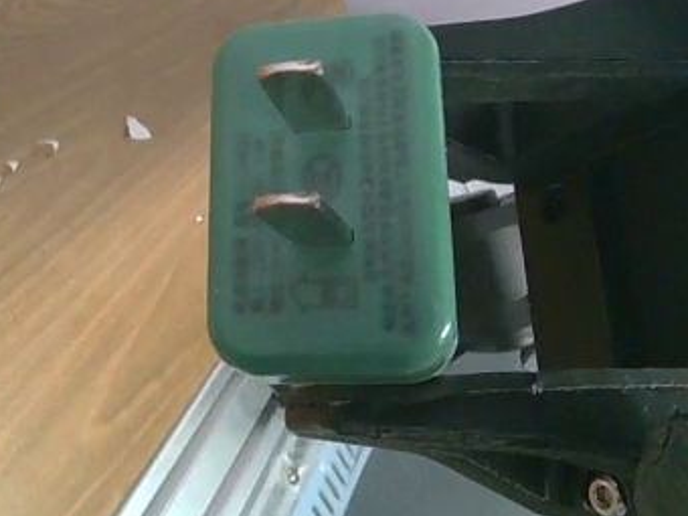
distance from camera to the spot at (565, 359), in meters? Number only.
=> 0.168
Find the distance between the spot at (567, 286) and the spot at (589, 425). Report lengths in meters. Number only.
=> 0.062
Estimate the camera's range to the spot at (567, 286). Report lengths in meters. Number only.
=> 0.167
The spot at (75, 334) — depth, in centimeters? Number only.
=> 33.5
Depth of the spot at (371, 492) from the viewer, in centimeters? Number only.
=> 51.6
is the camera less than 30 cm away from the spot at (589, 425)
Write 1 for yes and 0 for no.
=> 1
